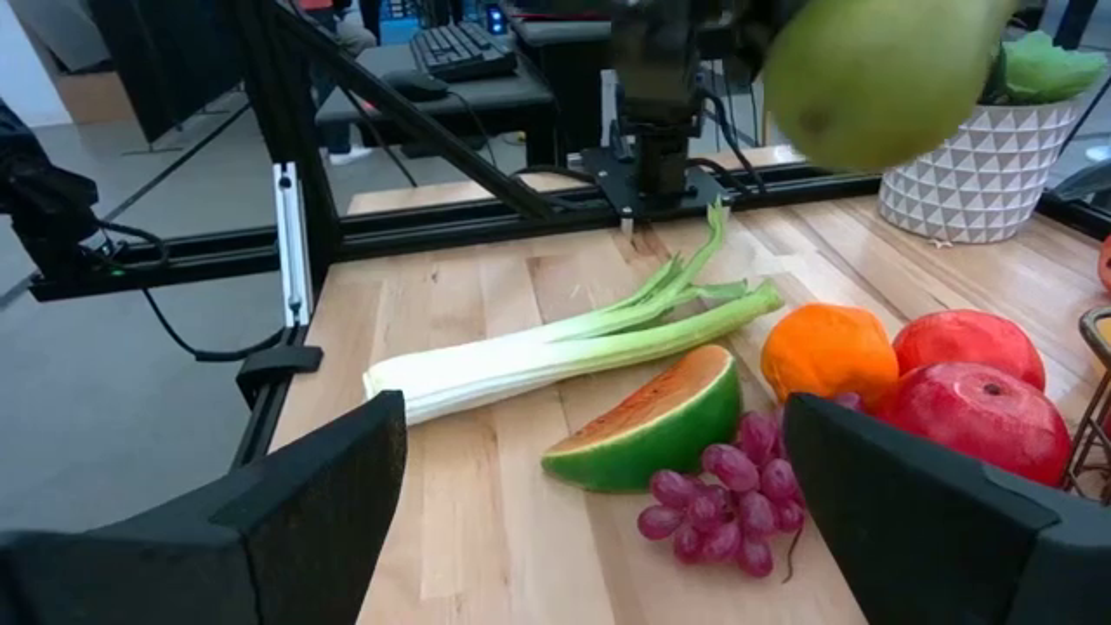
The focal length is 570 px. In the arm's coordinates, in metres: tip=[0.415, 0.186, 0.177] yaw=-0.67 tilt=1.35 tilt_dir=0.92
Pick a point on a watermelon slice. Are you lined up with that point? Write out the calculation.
Watermelon slice: at (650, 436)
Spot straight below the gripper: below the picture
Gap right in the picture ≈ 0.030 m
Gap up in the picture ≈ 0.140 m
Picture right, in the arm's axes = (cos(yaw), sin(yaw)) = (cos(-0.67), sin(-0.67)) = (0.784, -0.621)
Picture up, in the arm's axes = (-sin(yaw), cos(yaw)) = (0.621, 0.784)
Move = gap right · picture right + gap up · picture up = 0.030 · (0.784, -0.621) + 0.140 · (0.621, 0.784) = (0.110, 0.091) m
New position = tip + move = (0.415, 0.186) + (0.110, 0.091) = (0.525, 0.277) m
Length of the move = √(0.110² + 0.091²) = 0.143 m
Lined up (within 0.02 m)? 0.143 ≥ 0.02, so no
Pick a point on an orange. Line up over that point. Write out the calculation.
Orange: at (827, 356)
Spot straight below the gripper: below the picture
Gap right in the picture ≈ 0.133 m
Gap up in the picture ≈ 0.173 m
Picture right, in the arm's axes = (cos(yaw), sin(yaw)) = (cos(-0.67), sin(-0.67)) = (0.784, -0.621)
Picture up, in the arm's axes = (-sin(yaw), cos(yaw)) = (0.621, 0.784)
Move = gap right · picture right + gap up · picture up = 0.133 · (0.784, -0.621) + 0.173 · (0.621, 0.784) = (0.212, 0.053) m
New position = tip + move = (0.415, 0.186) + (0.212, 0.053) = (0.627, 0.239) m
Length of the move = √(0.212² + 0.053²) = 0.219 m
Lined up already (within 0.02 m)? 0.219 ≥ 0.02, so no
